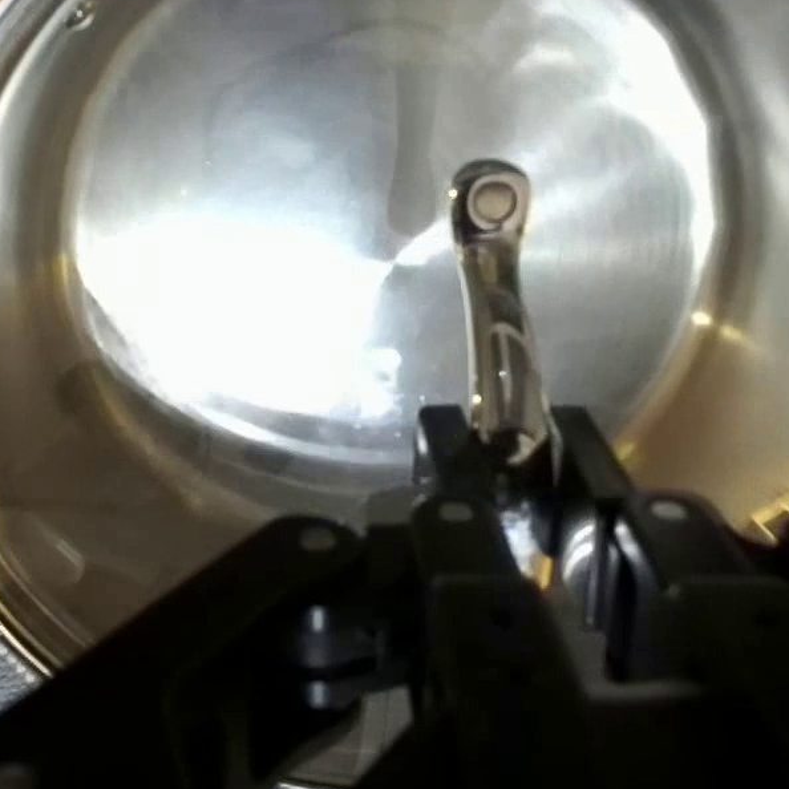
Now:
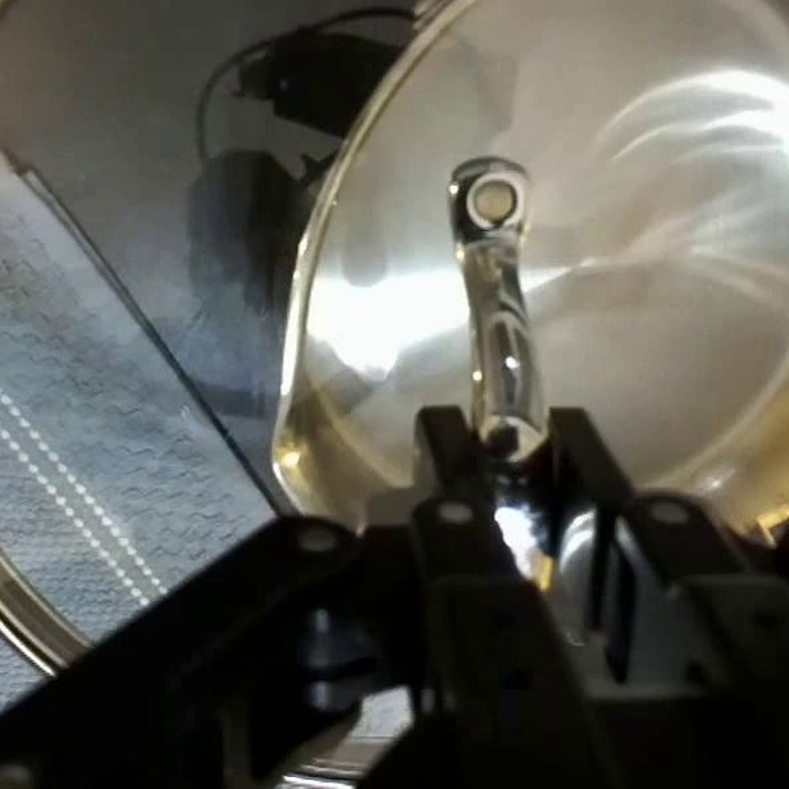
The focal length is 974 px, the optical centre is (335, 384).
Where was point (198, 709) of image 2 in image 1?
on the gripper
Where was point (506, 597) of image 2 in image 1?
on the gripper
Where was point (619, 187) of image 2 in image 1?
[425, 174]
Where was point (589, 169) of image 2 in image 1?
[384, 155]
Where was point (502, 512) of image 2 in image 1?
moved
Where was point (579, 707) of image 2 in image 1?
on the gripper
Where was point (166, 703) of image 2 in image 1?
on the gripper
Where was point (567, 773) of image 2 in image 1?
on the gripper
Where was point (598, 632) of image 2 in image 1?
on the gripper
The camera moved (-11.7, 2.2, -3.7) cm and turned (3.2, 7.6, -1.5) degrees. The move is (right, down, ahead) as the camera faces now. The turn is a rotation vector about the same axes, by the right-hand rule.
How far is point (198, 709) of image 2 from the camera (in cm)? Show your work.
Match in image 1: it moves with the camera, so can't triangulate
Depth by eye ≈ 9.5 cm
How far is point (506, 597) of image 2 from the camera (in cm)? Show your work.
Match in image 1: it moves with the camera, so can't triangulate
Depth by eye ≈ 10.2 cm
